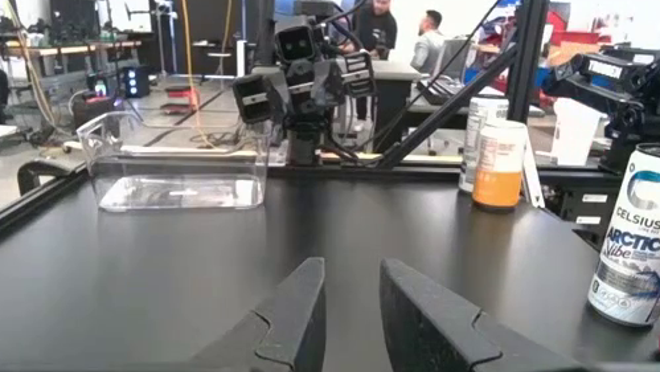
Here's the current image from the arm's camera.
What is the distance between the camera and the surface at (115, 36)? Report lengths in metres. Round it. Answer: Roughly 3.70 m.
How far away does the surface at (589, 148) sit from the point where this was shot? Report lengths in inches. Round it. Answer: Somewhere near 154 in.
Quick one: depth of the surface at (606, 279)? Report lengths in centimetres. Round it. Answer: Roughly 39 cm from the viewpoint.
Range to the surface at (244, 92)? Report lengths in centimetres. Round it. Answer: Roughly 58 cm.
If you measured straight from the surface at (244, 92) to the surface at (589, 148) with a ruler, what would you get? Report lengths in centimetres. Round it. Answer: They're about 413 cm apart.
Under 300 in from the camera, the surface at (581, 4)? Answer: Yes.
